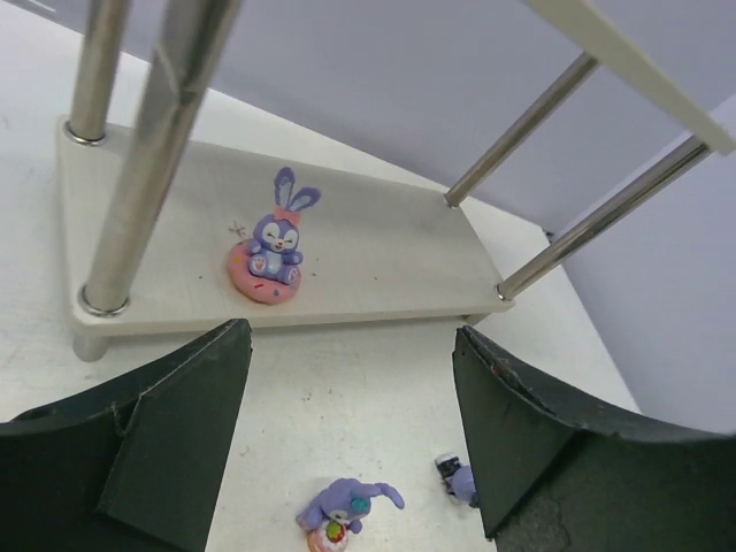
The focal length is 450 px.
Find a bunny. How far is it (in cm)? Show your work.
Pixel: (274, 261)
Edges: (268, 278), (295, 180)
Size in the image = √((295 - 268)² + (278 - 180)²) = 102 px
True size ≈ 8.0 cm
Distance from the camera = focal length · true size / size in the image = 450 · 8.0 / 102 = 35.3 cm
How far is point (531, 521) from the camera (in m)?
0.080
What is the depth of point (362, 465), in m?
0.402
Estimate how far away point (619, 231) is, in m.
0.914
